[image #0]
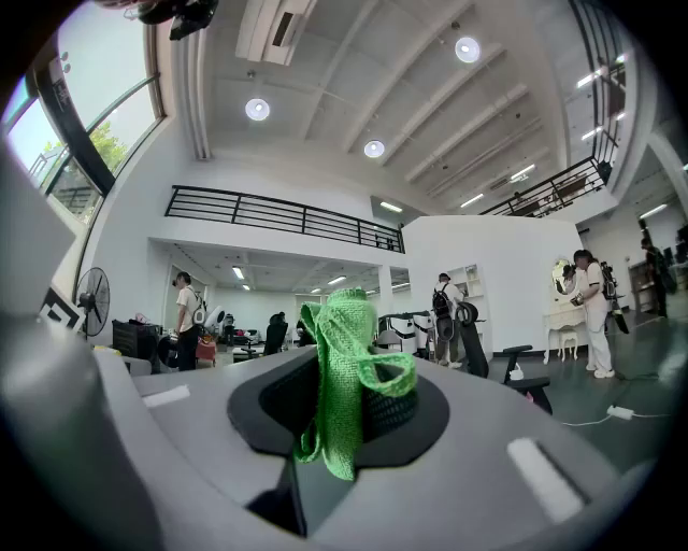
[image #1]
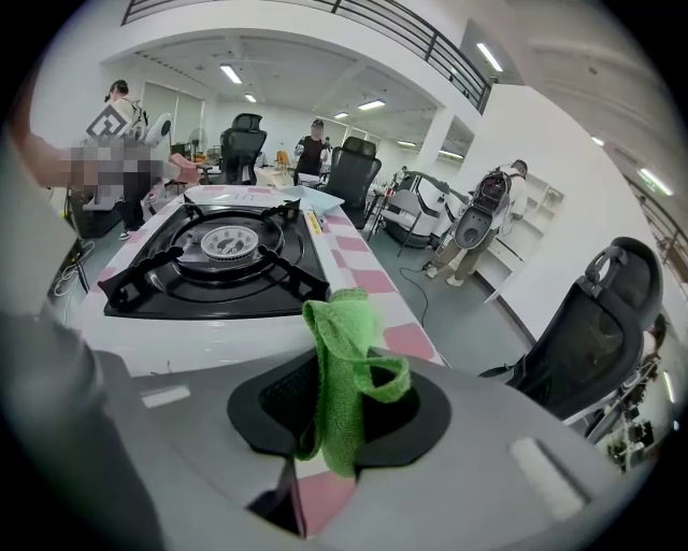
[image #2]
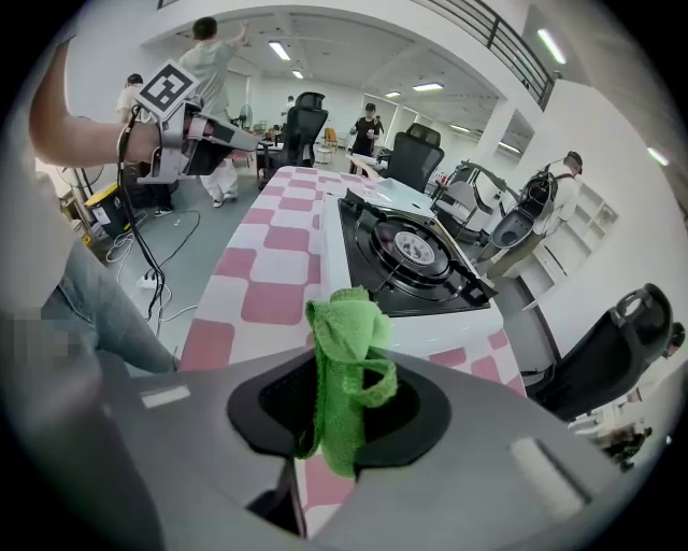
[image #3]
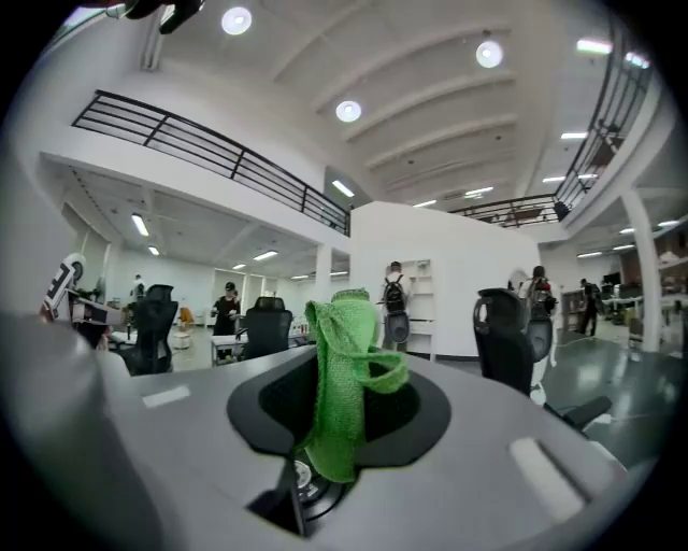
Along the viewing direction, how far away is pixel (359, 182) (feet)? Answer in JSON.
{"result_ft": 17.2}

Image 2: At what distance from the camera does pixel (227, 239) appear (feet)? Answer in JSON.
{"result_ft": 4.0}

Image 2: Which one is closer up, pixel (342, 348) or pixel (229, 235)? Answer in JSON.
{"result": "pixel (342, 348)"}

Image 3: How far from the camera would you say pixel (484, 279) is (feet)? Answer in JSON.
{"result_ft": 7.4}

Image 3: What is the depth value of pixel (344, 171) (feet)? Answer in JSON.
{"result_ft": 15.2}

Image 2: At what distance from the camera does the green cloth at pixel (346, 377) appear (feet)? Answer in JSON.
{"result_ft": 0.2}

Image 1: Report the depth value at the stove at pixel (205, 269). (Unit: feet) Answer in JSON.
{"result_ft": 0.4}

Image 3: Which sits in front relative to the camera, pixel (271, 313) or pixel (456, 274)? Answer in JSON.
{"result": "pixel (271, 313)"}

